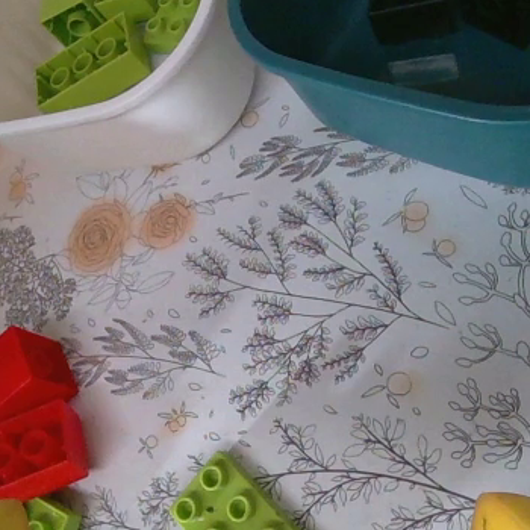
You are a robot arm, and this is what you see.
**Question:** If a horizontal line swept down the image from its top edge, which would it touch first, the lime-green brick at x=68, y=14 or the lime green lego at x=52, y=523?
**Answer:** the lime-green brick

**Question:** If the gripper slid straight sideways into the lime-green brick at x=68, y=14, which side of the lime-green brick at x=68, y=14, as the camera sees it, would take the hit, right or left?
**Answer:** right

